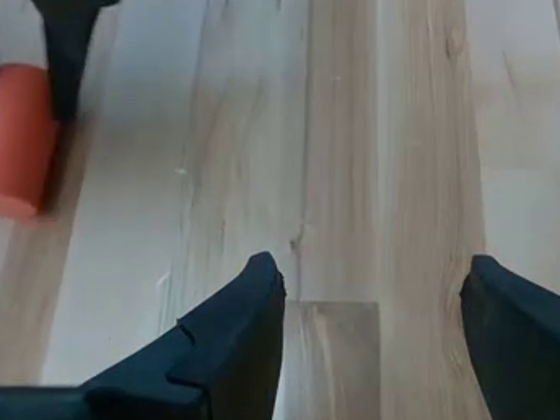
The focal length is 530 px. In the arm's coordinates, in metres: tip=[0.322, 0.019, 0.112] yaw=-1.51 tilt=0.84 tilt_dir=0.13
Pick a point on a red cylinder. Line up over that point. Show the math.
Red cylinder: pixel (10, 140)
Going straight down, the gripper lands at: (371, 369)
Error right in the image ≈ -0.143 m
Error up in the image ≈ 0.086 m
Image right, in the arm's axes = (cos(yaw), sin(yaw)) = (cos(-1.51), sin(-1.51)) = (0.061, -0.998)
Image up, in the arm's axes = (-sin(yaw), cos(yaw)) = (0.998, 0.061)
Move = error right * image right + error up * image up = -0.143 * (0.061, -0.998) + 0.086 * (0.998, 0.061) = (0.077, 0.148) m
New position = tip + move = (0.322, 0.019) + (0.077, 0.148) = (0.399, 0.167) m
Length of the move = sqrt(0.077^2 + 0.148^2) = 0.167 m
Lined up before the move (within 0.02 m)? 0.167 >= 0.02, so no
